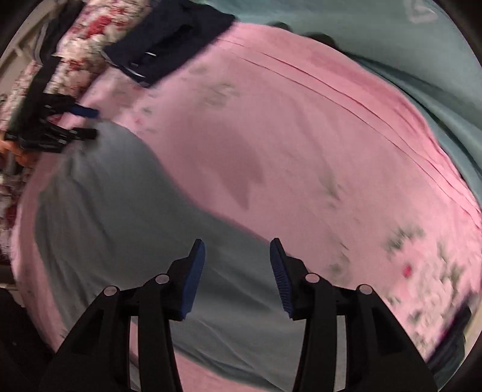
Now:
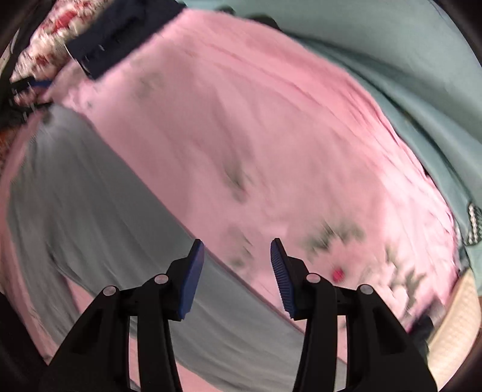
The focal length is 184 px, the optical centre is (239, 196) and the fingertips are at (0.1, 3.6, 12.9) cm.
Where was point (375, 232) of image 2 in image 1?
[431, 231]
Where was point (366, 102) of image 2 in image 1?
[416, 118]
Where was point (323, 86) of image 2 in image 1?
[381, 103]
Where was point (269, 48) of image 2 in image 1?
[331, 65]
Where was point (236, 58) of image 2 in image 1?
[304, 73]
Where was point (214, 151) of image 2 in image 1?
[307, 162]
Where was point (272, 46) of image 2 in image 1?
[333, 63]
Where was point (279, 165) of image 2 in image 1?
[361, 175]
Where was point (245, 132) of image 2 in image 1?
[331, 145]
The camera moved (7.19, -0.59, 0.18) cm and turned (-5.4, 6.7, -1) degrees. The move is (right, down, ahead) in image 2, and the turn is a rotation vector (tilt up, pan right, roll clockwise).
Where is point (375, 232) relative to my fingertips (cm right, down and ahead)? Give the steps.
In image 1: (431, 231)
Lens distortion: too large to triangulate
Estimated depth ≈ 15.8 cm
Right of the camera ≈ 14.9 cm
Down from the camera ≈ 3.9 cm
From the fingertips = (right, down, depth) − fingertips = (14.9, 3.9, 15.8) − (0.1, 3.6, 12.9) = (14.8, 0.3, 2.9) cm
Is that point where the fingertips would close? no
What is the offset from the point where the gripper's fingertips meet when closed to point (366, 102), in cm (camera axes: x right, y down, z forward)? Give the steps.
In image 1: (416, 118)
Lens distortion: too large to triangulate
Estimated depth ≈ 15.6 cm
Right of the camera ≈ 14.9 cm
Down from the camera ≈ -10.9 cm
From the fingertips = (right, down, depth) − fingertips = (14.9, -10.9, 15.6) − (0.1, 3.6, 12.9) = (14.8, -14.5, 2.7) cm
Is that point where the fingertips would close? no
